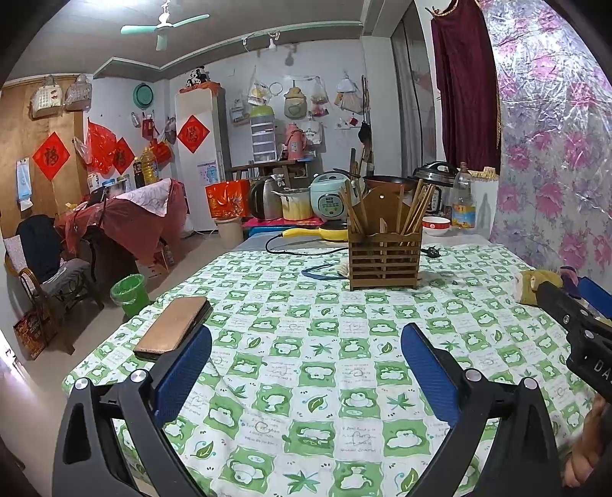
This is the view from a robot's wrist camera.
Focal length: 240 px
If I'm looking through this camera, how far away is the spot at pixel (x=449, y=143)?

It's roughly 961 millimeters from the lens.

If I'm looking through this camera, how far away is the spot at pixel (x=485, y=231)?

It's roughly 839 millimeters from the lens.

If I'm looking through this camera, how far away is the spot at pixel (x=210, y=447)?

It's roughly 159 millimeters from the lens.

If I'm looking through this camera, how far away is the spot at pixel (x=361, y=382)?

It's roughly 246 millimeters from the lens.

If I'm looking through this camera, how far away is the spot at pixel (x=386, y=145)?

It's roughly 2107 millimeters from the lens.

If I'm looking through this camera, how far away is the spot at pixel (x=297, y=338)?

It's roughly 334 millimeters from the lens.

